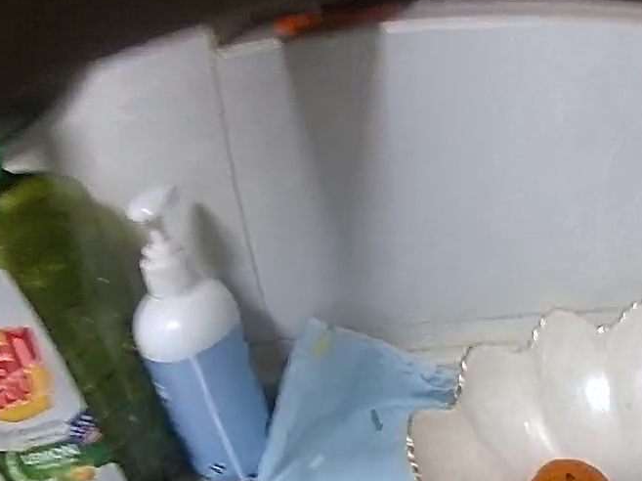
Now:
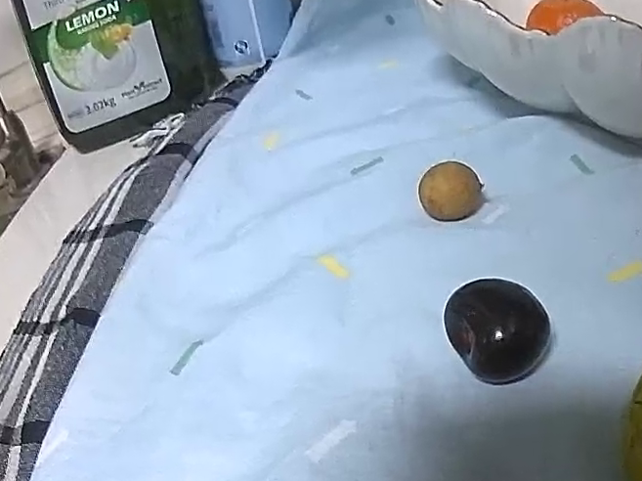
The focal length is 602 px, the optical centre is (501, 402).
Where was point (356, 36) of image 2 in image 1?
[340, 443]
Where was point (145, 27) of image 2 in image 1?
[109, 469]
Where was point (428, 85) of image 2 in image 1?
out of view
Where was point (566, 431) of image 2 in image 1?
out of view
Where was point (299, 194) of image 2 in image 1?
out of view
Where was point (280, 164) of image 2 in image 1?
out of view
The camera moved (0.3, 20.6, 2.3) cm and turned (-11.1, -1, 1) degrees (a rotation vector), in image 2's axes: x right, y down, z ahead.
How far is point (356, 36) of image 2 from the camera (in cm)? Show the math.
Match in image 1: (340, 443)
Lens distortion: too large to triangulate
Depth by eye ~ 34.9 cm
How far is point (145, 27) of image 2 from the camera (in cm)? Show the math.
Match in image 1: (109, 469)
Lens distortion: too large to triangulate
Depth by eye ~ 25.6 cm
